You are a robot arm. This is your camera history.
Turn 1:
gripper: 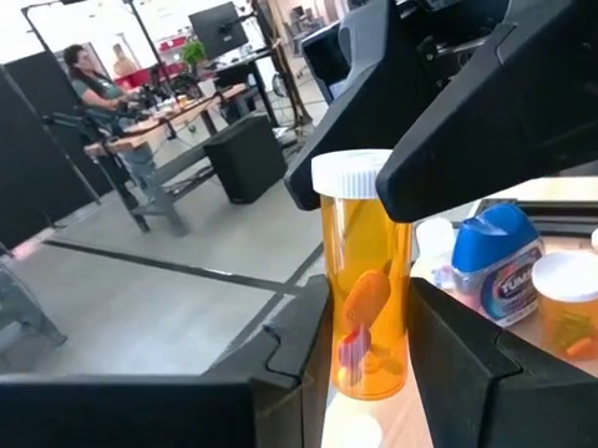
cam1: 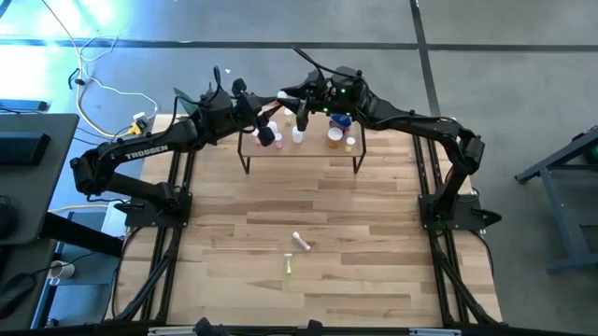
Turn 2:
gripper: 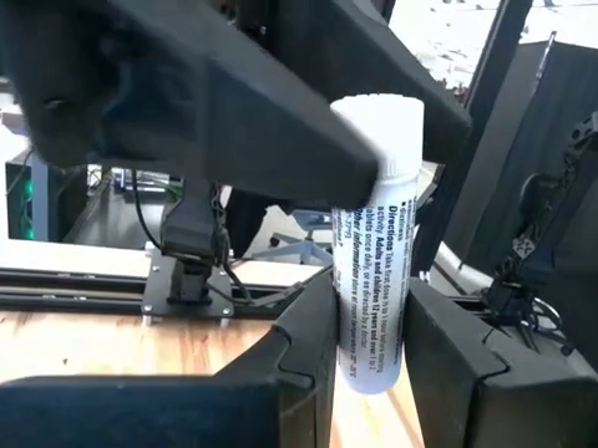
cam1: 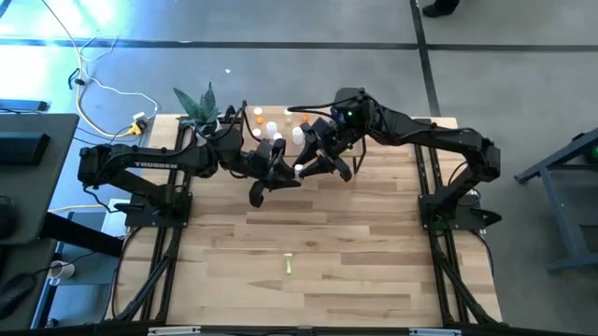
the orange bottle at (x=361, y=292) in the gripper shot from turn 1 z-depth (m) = 0.10
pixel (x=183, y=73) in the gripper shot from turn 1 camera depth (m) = 3.62
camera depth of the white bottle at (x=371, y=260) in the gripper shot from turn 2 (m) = 0.09
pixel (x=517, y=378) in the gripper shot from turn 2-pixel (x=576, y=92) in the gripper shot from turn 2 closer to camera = pixel (x=517, y=378) in the gripper shot from turn 2
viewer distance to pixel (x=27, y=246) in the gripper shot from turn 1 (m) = 4.16
